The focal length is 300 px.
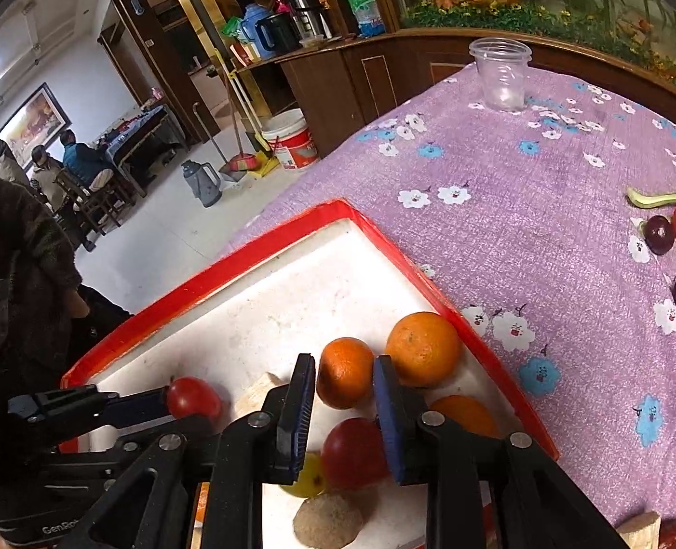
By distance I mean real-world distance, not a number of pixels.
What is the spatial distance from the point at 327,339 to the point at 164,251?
2.06 m

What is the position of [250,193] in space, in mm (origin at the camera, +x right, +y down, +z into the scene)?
(-574, -539, 1844)

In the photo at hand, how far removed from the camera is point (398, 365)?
126 millimetres

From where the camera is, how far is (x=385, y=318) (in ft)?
0.54

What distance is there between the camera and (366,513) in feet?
0.34

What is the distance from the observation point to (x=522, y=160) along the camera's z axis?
8.49 inches

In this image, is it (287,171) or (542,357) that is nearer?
(542,357)

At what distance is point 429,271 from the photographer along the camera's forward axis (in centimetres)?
18.2

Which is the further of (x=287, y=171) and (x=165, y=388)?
(x=287, y=171)

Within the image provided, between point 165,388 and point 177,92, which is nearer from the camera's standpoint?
point 165,388

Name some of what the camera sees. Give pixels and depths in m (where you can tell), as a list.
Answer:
- bigger round orange [423, 348]: 0.121 m
- purple flowered cloth [548, 224]: 0.170 m
- small orange mandarin [345, 372]: 0.122 m
- clear plastic cup [500, 73]
- dark red round fruit [354, 454]: 0.101 m

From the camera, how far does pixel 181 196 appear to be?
2264 millimetres

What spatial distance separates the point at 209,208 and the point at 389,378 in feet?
6.93

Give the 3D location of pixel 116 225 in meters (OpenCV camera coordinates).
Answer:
(-2.423, -0.568, 2.565)

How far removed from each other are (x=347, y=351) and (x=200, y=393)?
0.09m

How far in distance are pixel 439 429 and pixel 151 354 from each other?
21.7 cm

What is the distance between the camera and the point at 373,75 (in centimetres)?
110.6

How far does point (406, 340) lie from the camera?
0.414 feet
